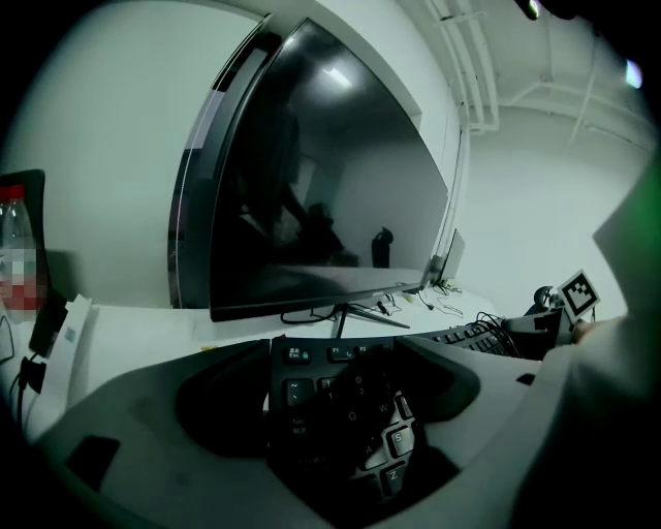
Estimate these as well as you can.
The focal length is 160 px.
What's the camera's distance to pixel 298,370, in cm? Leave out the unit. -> 8.6
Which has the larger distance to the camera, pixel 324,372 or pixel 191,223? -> pixel 191,223
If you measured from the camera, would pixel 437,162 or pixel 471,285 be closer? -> pixel 437,162
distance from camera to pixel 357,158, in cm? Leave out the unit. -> 17.5
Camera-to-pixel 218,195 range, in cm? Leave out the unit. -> 10.5
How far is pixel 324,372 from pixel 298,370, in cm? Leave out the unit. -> 1.6
